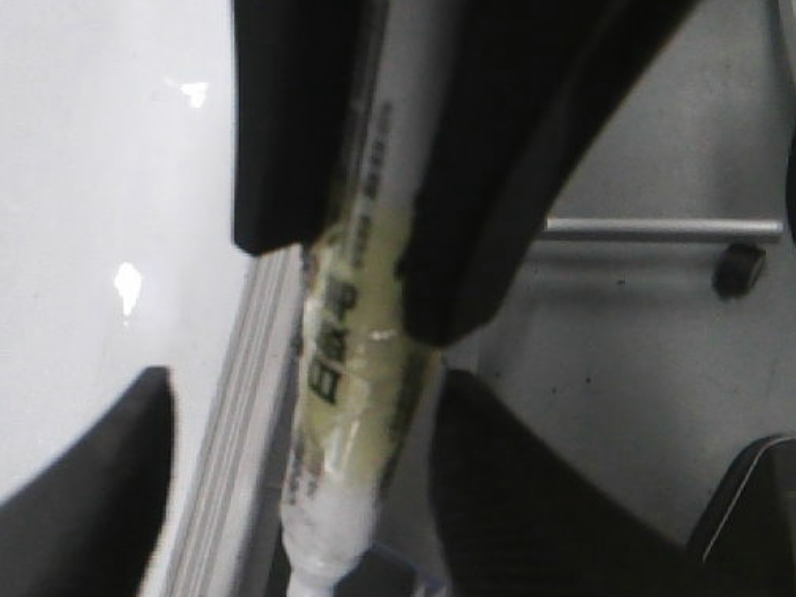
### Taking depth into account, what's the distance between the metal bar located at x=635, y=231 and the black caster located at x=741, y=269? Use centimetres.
~13.3 centimetres

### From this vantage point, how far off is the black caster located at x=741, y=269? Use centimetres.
I'd estimate 98.8 centimetres.

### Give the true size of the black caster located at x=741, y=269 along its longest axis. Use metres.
close to 0.078 metres

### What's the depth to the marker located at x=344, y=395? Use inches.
4.0 inches.

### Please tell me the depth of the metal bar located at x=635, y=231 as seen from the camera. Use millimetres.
It's roughly 1063 millimetres from the lens.

